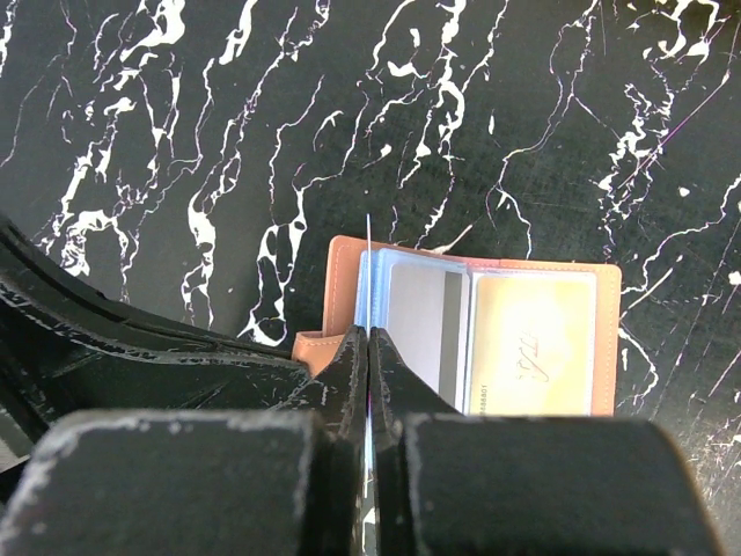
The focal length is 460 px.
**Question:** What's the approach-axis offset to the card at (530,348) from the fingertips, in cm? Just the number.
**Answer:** 3.8

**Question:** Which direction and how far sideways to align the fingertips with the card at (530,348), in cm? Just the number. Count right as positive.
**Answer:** 7.9

